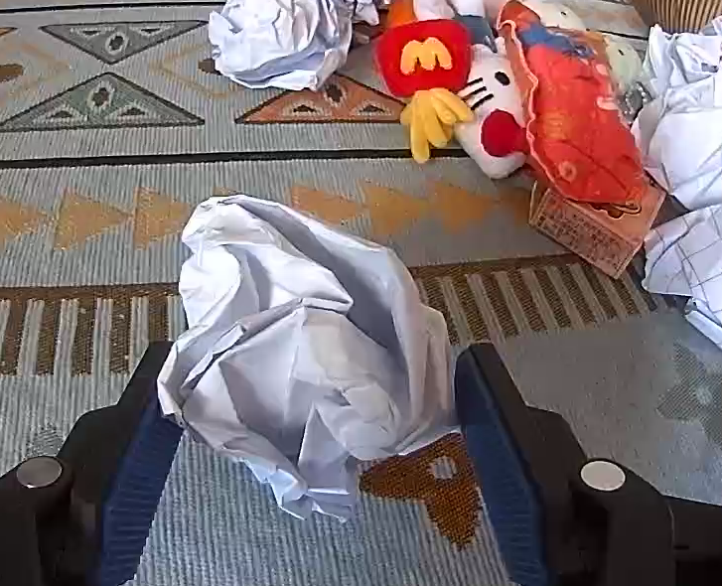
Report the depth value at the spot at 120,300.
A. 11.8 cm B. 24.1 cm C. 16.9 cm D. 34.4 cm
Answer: C. 16.9 cm
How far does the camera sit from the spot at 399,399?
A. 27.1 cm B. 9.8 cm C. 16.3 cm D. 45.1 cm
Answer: B. 9.8 cm
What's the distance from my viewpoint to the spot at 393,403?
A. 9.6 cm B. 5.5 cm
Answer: A. 9.6 cm
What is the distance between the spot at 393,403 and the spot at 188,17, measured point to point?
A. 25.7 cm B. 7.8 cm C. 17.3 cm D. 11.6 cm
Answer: A. 25.7 cm
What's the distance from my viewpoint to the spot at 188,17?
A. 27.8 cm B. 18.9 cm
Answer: A. 27.8 cm
